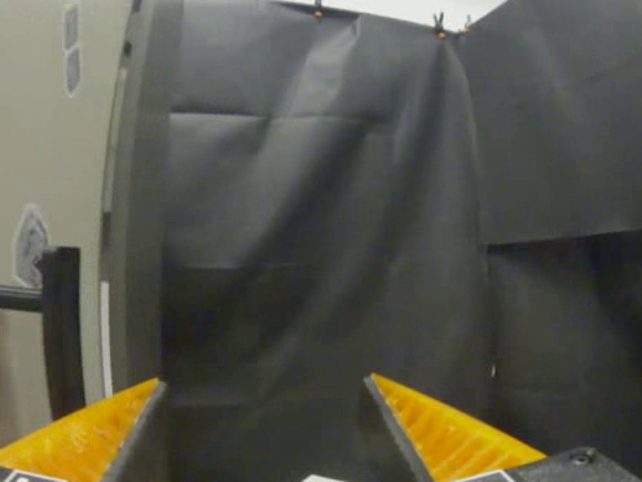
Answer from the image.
If you measured straight from the spot at pixel (155, 87) to the spot at pixel (430, 171) with a ruler, what would you get? Reply in plain English.
Answer:
It's about 74.1 centimetres.
Which is further into the scene, the spot at pixel (480, 0) or the spot at pixel (555, 139)? Reply in plain English.
Answer:
The more distant is the spot at pixel (480, 0).
Estimate the camera's range to the spot at pixel (155, 87). Reply in plain English.
Answer:
The depth is 41.3 centimetres.
Guess how far the spot at pixel (511, 132) is from the lens. Reply in plain English.
Answer:
About 88.9 centimetres.
Distance of the spot at pixel (430, 171) from the lens? Reply in plain English.
Answer:
About 99.5 centimetres.
